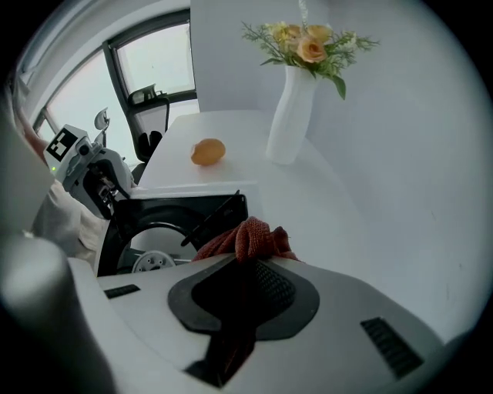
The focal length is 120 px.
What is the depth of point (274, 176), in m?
0.29
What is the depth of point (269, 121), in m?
0.49
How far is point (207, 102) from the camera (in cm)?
84.9
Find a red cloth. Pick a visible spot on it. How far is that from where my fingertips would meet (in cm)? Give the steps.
Where the fingertips would meet: pixel (238, 250), depth ~ 10.7 cm
Red cloth: pixel (252, 240), depth ~ 9.8 cm
Forward = object depth - fingertip depth = 9.8 - 10.7 = -0.9 cm
Right of the fingertips ~ 1.3 cm
Down from the fingertips ~ -1.4 cm
Total distance = sqrt(forward**2 + right**2 + down**2) = sqrt((-0.9)**2 + 1.3**2 + (-1.4)**2) = 2.1 cm
